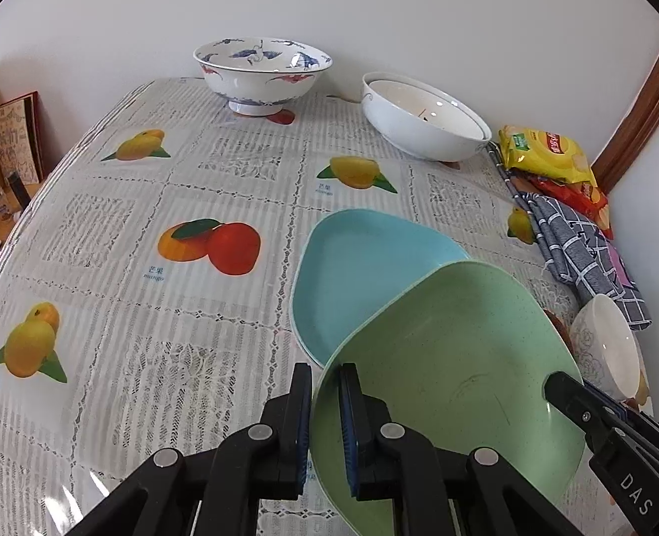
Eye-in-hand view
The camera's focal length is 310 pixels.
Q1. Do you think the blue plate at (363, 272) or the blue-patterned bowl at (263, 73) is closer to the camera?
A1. The blue plate

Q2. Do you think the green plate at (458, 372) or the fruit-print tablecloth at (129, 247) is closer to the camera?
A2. The green plate

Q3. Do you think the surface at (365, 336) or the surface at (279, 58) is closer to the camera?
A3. The surface at (365, 336)

